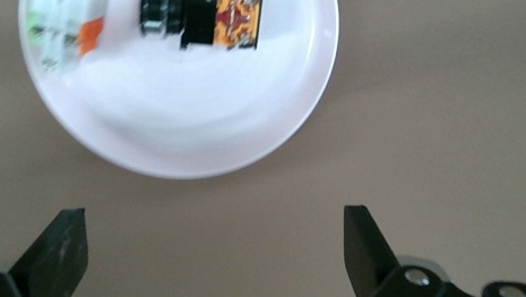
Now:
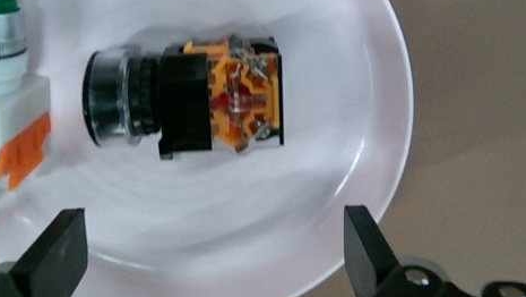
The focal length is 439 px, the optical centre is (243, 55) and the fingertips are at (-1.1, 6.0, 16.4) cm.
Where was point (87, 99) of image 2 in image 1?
[143, 3]
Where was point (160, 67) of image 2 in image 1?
out of view
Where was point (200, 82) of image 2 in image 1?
[212, 2]
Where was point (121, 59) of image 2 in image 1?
out of view
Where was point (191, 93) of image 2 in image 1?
[206, 8]
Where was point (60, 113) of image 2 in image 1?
[111, 19]
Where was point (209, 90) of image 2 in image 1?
[217, 8]
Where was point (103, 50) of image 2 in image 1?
out of view
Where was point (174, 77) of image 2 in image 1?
out of view
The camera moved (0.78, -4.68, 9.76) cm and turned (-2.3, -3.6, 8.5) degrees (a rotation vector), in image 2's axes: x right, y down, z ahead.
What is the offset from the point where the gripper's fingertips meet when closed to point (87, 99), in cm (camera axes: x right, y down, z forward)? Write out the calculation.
Match in image 1: (143, 3)
Lens distortion: small
With the camera's turn undone = (143, 3) rotated by (2.3, 3.6, -8.5) degrees = (163, -1)
Parallax in y = -1 - 99 = -100 px
Pixels from centre = -1 - 55 = -56 px
Depth = (focal length × move down - pixels from centre × move ahead) / parallax = (439 × (-4.68) - (-56) × 9.76) / (-100) = (-2054.52 - (-546.56)) / (-100) = -1507.96 / (-100) = 15.1 cm
Right of the camera = (x - centre x) × depth / focal length = (87 - 243) × 15.1 / 439 = -5.4 cm
Down from the camera = (y - centre y) × depth / focal length = (99 - 55) × 15.1 / 439 = 1.5 cm
From the fingertips = (right, down, depth) - fingertips = (-5.4, 1.5, 15.1) - (-1.1, 6.0, 16.4) = (-4.3, -4.5, -1.3) cm
Would the fingertips close on that exact spot? no
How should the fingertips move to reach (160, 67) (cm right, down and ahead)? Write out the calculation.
Match in image 1: out of view, so can't triangulate
Depth by eye ≈ 15.4 cm
Right of the camera = (x - centre x) × depth / focal length = (160 - 243) × 15.4 / 439 = -2.9 cm
Down from the camera = (y - centre y) × depth / focal length = (67 - 55) × 15.4 / 439 = 0.4 cm
From the fingertips = (right, down, depth) - fingertips = (-2.9, 0.4, 15.4) - (-1.1, 6.0, 16.4) = (-1.8, -5.6, -1.0) cm
Would the fingertips close on that exact spot? no
